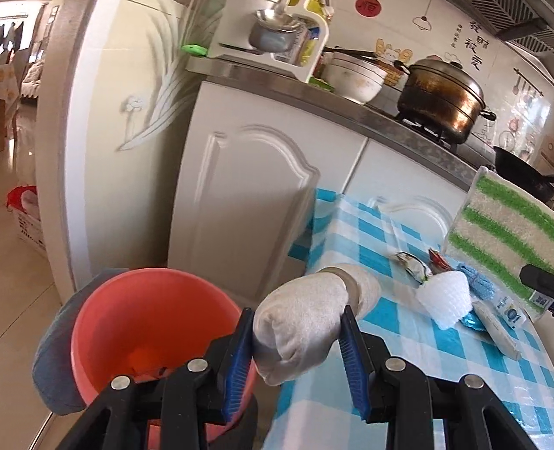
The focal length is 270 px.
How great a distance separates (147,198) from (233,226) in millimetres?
273

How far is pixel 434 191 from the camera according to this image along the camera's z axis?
53.5 cm

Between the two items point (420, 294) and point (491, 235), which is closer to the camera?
point (491, 235)

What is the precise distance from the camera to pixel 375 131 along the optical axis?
50.1 centimetres

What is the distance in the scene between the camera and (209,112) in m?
0.580

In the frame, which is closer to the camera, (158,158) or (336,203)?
(336,203)

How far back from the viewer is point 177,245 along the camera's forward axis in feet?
2.513

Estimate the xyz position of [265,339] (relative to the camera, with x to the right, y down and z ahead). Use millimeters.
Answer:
(-5, 40, 88)

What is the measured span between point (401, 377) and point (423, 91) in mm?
783

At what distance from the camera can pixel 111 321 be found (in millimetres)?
289

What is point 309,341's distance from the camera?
0.087 m

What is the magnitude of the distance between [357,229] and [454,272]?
0.626 ft

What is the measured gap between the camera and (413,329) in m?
0.263

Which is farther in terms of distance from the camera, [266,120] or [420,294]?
[266,120]

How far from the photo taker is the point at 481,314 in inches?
11.91

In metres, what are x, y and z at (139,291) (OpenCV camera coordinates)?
(-0.187, 0.086, 0.317)

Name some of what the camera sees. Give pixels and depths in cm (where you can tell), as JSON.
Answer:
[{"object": "orange bucket", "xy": [145, 311], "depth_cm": 33.7}, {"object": "checked table", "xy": [410, 355]}, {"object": "rolled grey sock", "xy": [302, 324], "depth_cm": 8.7}]

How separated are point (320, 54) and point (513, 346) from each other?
64.8cm
